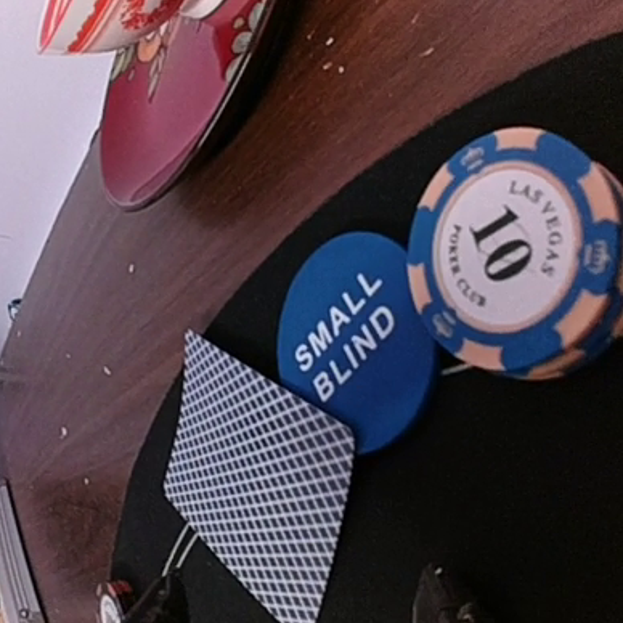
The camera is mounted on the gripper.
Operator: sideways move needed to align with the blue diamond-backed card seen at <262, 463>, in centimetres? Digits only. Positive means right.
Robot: -1.1
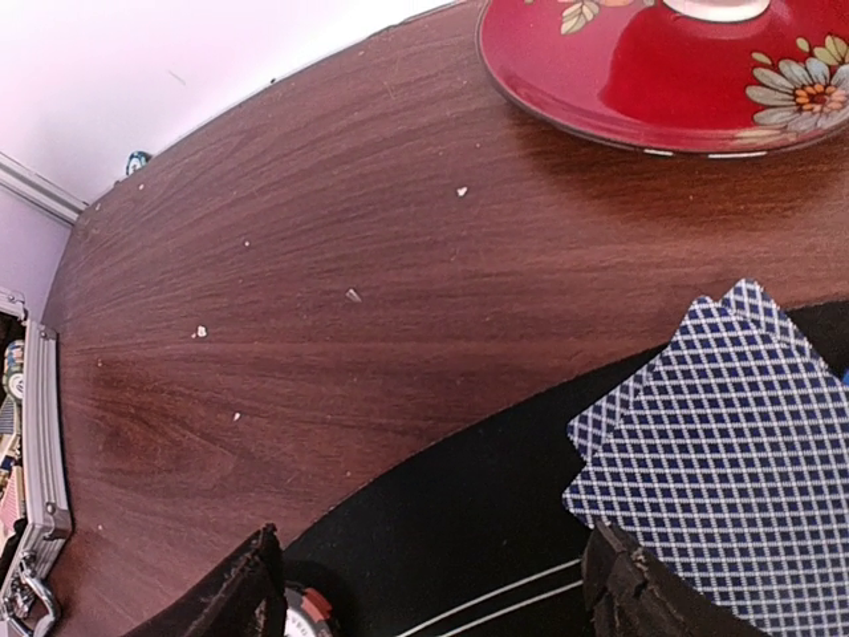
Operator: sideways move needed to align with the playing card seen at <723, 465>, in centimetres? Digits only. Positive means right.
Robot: +6.6
